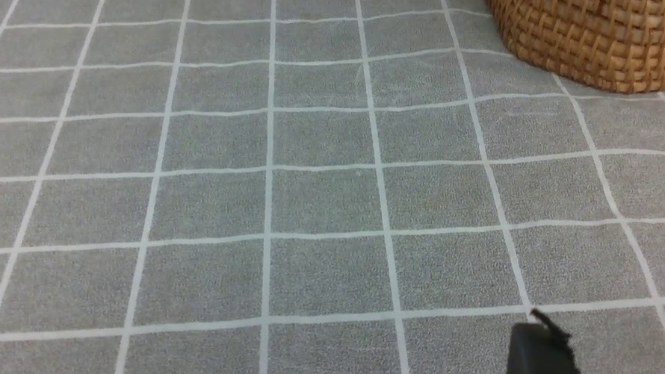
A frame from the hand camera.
### How far does pixel <214, 186> lie from the point of view of this shot? Reply in plain English.
The scene depth at pixel <214, 186> is 28.2 centimetres.

### What's the distance between pixel <82, 122> and pixel <419, 331>? Reply in plain English.
A string stretched from pixel <82, 122> to pixel <419, 331> would measure 18.2 centimetres.

### distance camera pixel <421, 130>
Reply in plain English.
The distance from the camera to pixel <421, 130> comes out to 30.8 centimetres.

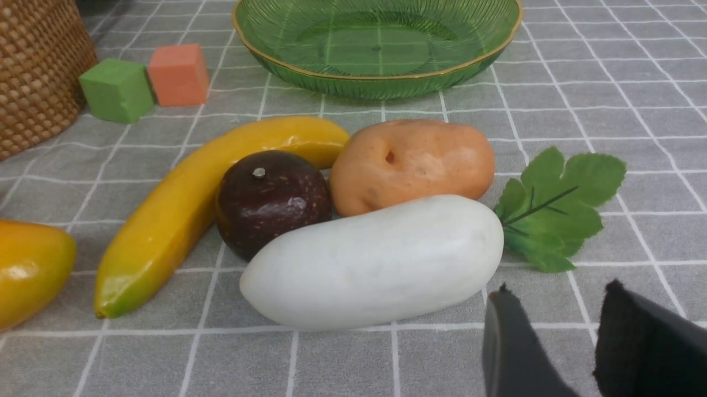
### How far does pixel <218, 79> lie from the point of view of this shot? Reply in plain English.
The scene depth at pixel <218, 79> is 44.1 centimetres.

### What's the distance between pixel <551, 39> and pixel <218, 79>? Reply in plain English.
A string stretched from pixel <551, 39> to pixel <218, 79> would measure 31.3 centimetres.

### distance camera pixel <551, 39>
Reply in plain English.
The distance from the camera to pixel <551, 39> comes out to 48.1 centimetres.

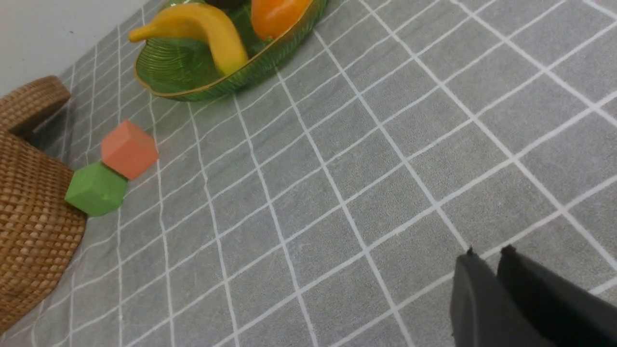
### How far does pixel <114, 19> lie from the point of view of this shot? Reply in plain English.
The scene depth at pixel <114, 19> is 70.9 centimetres.

### What's the distance between pixel <570, 320> and pixel <543, 173>? Reply in plain English.
A string stretched from pixel <570, 320> to pixel <543, 173> would measure 16.6 centimetres.

### distance camera pixel <2, 147>
Reply in plain English.
The distance from the camera to pixel <2, 147> comes out to 40.6 centimetres.

